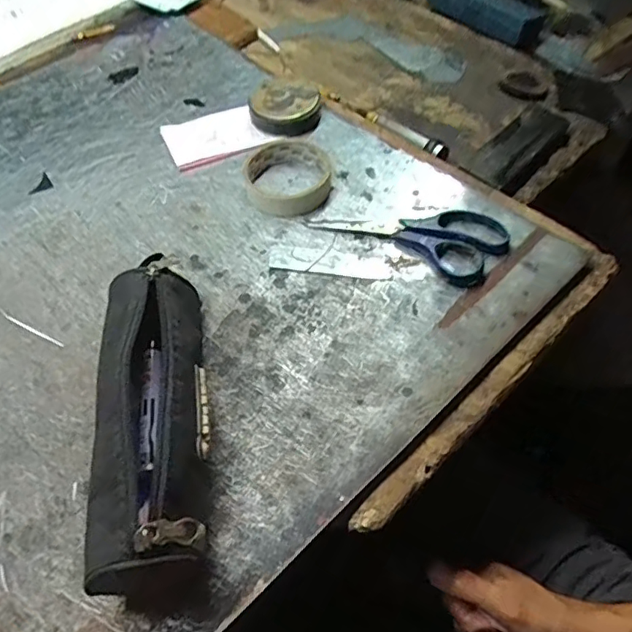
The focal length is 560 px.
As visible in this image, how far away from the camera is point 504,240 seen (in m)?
0.48

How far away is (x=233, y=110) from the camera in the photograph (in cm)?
60.4

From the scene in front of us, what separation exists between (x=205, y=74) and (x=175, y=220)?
0.763 feet

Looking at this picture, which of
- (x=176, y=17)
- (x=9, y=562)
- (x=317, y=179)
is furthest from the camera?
(x=176, y=17)

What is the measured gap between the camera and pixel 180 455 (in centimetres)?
33.8

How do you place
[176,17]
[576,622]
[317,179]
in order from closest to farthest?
[576,622], [317,179], [176,17]

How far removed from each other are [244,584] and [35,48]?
2.234 ft

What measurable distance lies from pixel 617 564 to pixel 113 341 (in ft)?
1.55

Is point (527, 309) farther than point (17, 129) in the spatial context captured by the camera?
No

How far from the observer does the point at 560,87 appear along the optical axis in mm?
654

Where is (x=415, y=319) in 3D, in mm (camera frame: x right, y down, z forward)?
(81, 3, 450)

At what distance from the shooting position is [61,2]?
72.5 centimetres

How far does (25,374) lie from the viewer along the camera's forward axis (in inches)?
17.31

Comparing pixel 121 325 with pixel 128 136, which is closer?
pixel 121 325

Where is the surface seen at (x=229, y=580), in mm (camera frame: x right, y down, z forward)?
(-54, 166, 348)

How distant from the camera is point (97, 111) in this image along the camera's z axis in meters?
0.63

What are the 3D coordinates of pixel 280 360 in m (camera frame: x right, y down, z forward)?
(-0.028, 0.036, 0.440)

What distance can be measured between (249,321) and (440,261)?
0.554ft

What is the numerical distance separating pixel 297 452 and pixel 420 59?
1.756 feet

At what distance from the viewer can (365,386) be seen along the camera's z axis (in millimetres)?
420

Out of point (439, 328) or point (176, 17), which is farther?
point (176, 17)

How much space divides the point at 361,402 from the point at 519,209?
0.805 ft

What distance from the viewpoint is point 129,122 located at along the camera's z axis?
618 millimetres
